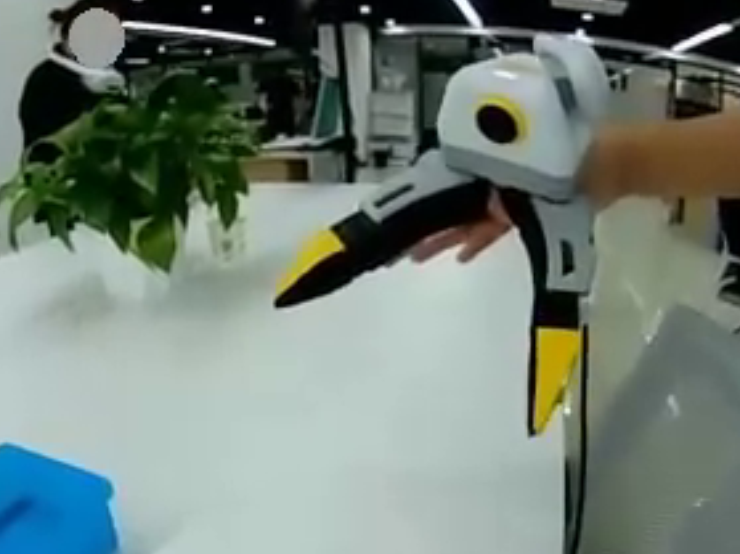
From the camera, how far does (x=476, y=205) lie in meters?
0.310

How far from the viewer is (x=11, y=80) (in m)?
2.699

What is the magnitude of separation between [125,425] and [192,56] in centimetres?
555.5

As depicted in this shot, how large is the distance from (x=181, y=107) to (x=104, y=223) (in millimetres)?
214

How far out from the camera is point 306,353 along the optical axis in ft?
2.064

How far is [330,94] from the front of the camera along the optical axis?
6.905 feet

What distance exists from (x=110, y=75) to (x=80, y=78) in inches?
3.73

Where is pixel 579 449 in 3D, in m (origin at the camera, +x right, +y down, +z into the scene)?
(0.192, 0.143, 0.458)

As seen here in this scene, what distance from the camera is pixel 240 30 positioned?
519.0 centimetres

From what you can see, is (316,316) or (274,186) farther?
(274,186)

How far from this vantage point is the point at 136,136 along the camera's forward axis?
713 mm

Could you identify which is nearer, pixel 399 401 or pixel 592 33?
pixel 399 401

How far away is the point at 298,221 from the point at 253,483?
0.989m

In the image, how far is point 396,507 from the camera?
0.379 meters

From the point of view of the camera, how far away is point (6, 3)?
2.583 m

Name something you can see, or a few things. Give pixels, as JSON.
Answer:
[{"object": "grey mesh chair", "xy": [733, 542]}]

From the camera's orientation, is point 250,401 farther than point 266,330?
No

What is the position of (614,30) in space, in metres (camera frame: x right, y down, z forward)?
(2.743, -2.775, 5.328)
